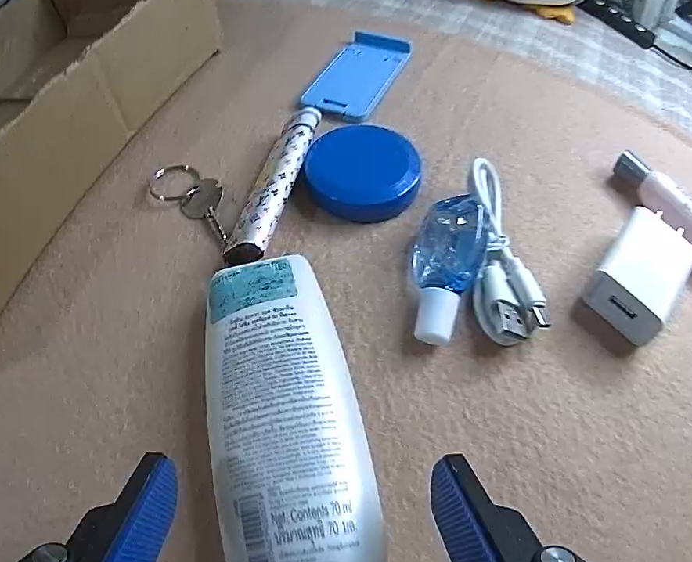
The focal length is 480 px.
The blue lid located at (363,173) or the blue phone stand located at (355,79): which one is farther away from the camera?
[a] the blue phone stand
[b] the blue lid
a
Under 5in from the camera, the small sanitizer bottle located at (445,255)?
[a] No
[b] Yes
a
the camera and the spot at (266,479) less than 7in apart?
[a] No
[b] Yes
b
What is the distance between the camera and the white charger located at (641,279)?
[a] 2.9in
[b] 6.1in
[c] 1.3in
b
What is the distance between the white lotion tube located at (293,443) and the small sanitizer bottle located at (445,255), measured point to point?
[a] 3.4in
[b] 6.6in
a
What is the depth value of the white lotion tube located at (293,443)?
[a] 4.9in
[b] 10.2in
a
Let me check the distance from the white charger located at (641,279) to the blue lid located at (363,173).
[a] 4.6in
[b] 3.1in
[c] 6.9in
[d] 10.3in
a
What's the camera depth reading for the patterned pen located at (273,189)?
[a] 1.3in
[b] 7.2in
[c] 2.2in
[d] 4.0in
b
